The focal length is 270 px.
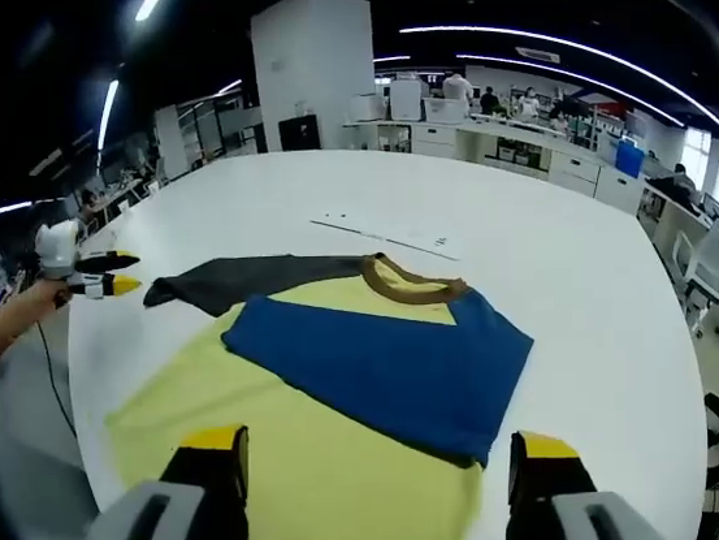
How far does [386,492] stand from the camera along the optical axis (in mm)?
151

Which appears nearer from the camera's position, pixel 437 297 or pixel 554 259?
pixel 437 297

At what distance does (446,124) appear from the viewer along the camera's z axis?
197.7 centimetres

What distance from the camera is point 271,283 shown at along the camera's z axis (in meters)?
0.373

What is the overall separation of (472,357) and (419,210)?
359mm

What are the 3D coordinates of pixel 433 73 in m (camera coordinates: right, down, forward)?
(1.297, -3.752, 4.059)

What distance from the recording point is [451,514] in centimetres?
12.9

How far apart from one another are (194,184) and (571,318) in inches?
60.06

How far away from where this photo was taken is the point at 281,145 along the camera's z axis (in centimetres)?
286.2

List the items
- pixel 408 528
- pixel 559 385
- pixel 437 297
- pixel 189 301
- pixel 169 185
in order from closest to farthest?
pixel 408 528, pixel 559 385, pixel 437 297, pixel 189 301, pixel 169 185

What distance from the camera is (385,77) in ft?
14.926

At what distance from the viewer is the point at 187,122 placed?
462.4cm

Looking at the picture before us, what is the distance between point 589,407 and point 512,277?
0.208 metres

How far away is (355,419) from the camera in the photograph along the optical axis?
0.206 metres

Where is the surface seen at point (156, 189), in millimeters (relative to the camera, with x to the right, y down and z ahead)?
(-1233, -538, 1294)

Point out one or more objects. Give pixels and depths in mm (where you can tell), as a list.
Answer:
- blue sleeve (385, 367): 243 mm
- brown collar (414, 279): 349 mm
- white pillar (315, 69)

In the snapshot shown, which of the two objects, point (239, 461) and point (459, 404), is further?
point (459, 404)

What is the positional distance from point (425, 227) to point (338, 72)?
9.778ft
